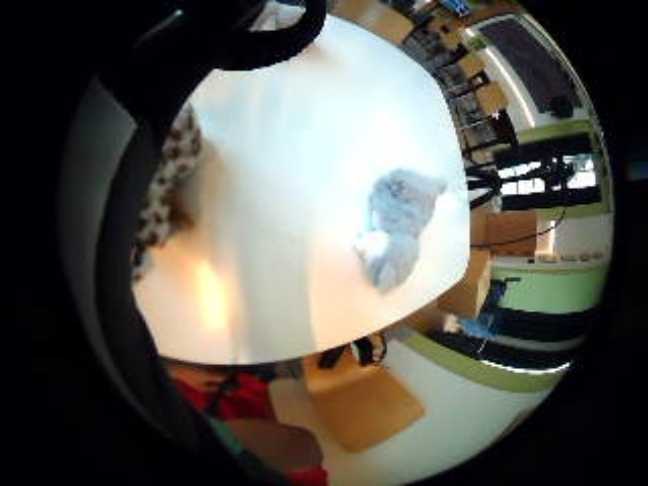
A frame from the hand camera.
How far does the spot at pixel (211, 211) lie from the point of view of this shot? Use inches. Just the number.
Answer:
5.2
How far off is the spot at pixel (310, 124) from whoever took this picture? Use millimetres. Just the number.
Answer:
167
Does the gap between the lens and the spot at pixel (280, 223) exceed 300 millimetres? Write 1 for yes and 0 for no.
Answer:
0
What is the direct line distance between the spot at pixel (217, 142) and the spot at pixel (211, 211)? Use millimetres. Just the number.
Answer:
78
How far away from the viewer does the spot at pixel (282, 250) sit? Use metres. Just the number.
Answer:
0.162
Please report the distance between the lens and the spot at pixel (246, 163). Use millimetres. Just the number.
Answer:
142
